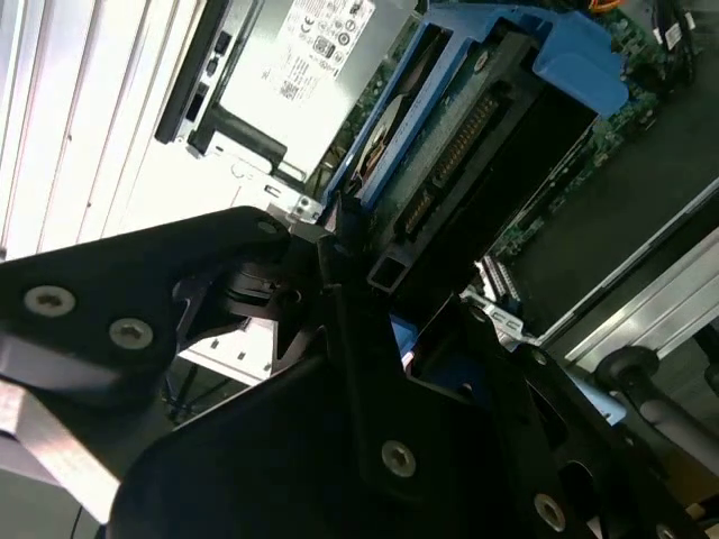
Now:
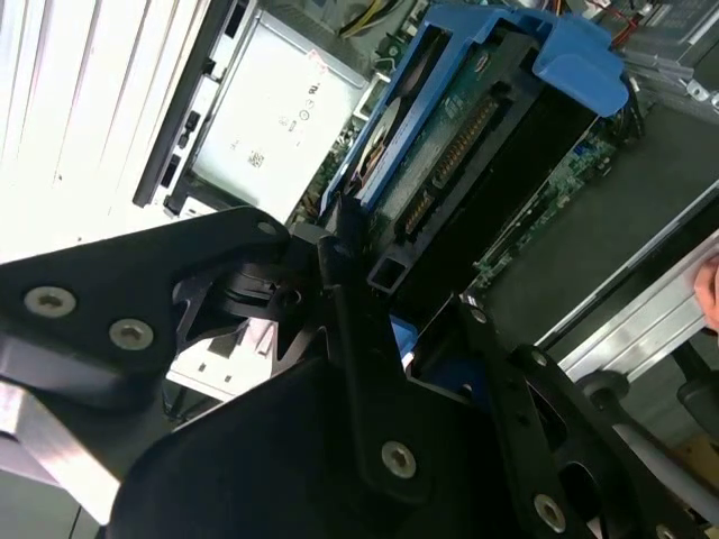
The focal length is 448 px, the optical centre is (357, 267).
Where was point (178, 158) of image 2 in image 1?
[205, 88]
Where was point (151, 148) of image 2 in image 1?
[176, 75]
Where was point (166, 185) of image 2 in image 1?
[192, 119]
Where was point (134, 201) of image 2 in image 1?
[156, 137]
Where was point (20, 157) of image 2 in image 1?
[28, 115]
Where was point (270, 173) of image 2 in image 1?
[304, 107]
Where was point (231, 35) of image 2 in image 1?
out of view
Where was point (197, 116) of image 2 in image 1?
[227, 37]
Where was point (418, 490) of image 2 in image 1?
on the gripper
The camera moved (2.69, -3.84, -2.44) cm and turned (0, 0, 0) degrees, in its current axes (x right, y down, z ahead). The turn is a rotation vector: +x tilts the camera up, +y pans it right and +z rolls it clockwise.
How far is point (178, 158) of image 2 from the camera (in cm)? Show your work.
Same point in image 1: (205, 88)
Lens distortion: small
With the camera's turn undone = (205, 88) rotated by (0, 0, 0) degrees = (205, 88)
Parallax in y = 88 − 158 = -70 px
Pixels from centre = 88 − 267 = -179 px
Depth = (focal length × move down − pixels from centre × move ahead) ÷ parallax = (448 × (-3.84) − (-179) × (-2.44)) ÷ (-70) = (-1720.32 − 436.76) ÷ (-70) = -2157.08 ÷ (-70) = 30.8 cm
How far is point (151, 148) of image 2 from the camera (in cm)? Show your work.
Same point in image 1: (176, 75)
Lens distortion: small
With the camera's turn undone = (176, 75) rotated by (0, 0, 0) degrees = (176, 75)
Parallax in y = 75 − 148 = -73 px
Pixels from centre = 75 − 267 = -192 px
Depth = (focal length × move down − pixels from centre × move ahead) ÷ parallax = (448 × (-3.84) − (-192) × (-2.44)) ÷ (-73) = (-1720.32 − 468.48) ÷ (-73) = -2188.8 ÷ (-73) = 30.0 cm
